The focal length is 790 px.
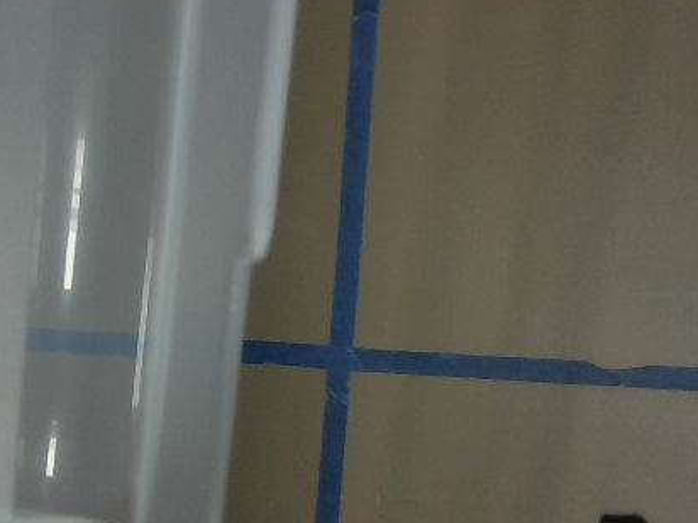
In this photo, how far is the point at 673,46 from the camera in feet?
1.026

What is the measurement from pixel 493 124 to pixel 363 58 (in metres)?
0.057

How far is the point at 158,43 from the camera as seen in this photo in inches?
11.71

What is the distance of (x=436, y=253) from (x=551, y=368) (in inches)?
2.68

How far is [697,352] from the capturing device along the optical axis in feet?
1.093

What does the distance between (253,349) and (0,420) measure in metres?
0.108

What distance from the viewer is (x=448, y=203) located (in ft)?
1.037

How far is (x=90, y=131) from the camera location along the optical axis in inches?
11.84

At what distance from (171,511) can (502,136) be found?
205 millimetres

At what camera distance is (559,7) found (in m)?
0.307

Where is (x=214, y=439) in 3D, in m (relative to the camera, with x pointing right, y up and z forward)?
(-0.056, -0.074, 0.324)

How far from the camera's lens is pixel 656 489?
0.342m

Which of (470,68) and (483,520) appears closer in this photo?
(470,68)

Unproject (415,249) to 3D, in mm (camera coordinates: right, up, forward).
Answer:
(27, 5, 318)

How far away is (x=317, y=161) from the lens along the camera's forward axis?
0.309 metres

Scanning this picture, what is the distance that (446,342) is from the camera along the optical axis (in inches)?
12.80

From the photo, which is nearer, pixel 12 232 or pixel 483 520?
pixel 12 232

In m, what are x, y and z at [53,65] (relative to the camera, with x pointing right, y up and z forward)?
(-0.114, 0.076, 0.296)

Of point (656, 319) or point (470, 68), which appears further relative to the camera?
point (656, 319)

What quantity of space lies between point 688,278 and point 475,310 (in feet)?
0.285

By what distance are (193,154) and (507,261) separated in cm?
13.2
